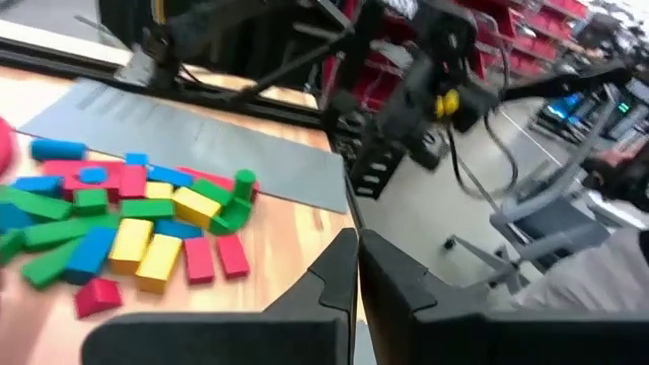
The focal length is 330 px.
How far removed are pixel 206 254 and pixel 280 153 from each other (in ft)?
0.953

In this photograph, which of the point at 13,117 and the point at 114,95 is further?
the point at 114,95

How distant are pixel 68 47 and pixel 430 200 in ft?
6.785

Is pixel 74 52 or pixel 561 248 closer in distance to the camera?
pixel 74 52

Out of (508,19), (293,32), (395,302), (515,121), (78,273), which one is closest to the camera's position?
(395,302)

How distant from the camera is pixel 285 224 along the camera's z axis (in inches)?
20.62

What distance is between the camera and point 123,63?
0.689 meters

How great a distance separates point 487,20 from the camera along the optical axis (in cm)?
221.4

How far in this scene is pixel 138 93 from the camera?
2.113ft

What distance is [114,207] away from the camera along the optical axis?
0.435 m

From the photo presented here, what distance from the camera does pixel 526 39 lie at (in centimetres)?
493.0

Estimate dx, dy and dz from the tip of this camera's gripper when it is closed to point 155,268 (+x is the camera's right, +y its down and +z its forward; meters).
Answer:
(-0.205, 0.074, 0.261)

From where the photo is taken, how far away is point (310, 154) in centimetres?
69.3

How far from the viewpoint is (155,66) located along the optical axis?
25.24 inches

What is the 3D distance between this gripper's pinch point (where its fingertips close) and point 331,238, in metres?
0.431

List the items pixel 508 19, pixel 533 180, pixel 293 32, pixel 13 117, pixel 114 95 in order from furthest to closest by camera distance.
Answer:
pixel 508 19 → pixel 533 180 → pixel 293 32 → pixel 114 95 → pixel 13 117

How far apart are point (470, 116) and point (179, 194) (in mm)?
428

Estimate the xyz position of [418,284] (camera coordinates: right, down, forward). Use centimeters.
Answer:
(1.9, 2.0, 6.8)

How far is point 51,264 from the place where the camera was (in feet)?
1.127

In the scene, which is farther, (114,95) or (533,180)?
(533,180)

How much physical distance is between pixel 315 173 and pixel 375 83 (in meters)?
1.797

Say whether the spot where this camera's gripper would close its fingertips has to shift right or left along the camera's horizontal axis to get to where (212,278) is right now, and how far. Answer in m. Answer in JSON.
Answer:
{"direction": "left", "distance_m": 0.152}

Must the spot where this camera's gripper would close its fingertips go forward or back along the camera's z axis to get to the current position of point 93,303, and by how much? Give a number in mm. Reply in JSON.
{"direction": "forward", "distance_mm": 219}

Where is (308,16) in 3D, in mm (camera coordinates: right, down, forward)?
(-68, -615, 1190)

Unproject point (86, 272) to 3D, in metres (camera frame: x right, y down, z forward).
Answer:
(-0.254, 0.091, 0.343)

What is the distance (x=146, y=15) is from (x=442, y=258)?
2386 millimetres

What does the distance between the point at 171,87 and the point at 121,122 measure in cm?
14.0
